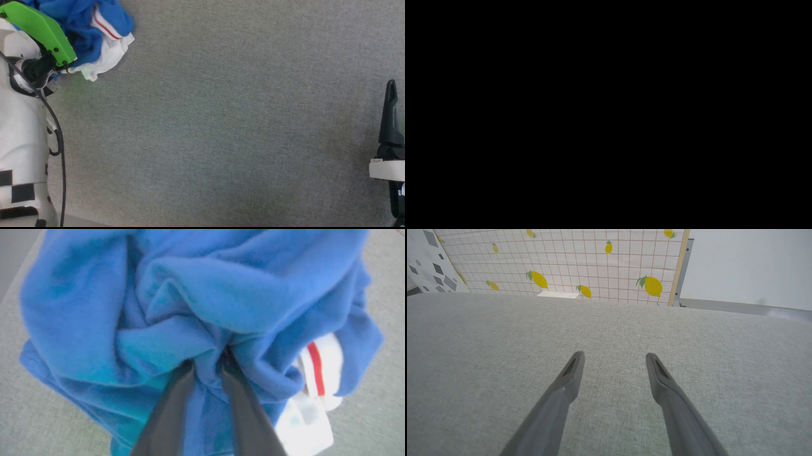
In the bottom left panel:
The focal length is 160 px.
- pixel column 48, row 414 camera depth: 4.2 in
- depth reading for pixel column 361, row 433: 4.3 in
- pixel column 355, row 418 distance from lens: 4.3 in
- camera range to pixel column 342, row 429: 4.3 in
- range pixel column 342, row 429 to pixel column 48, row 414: 8.6 in
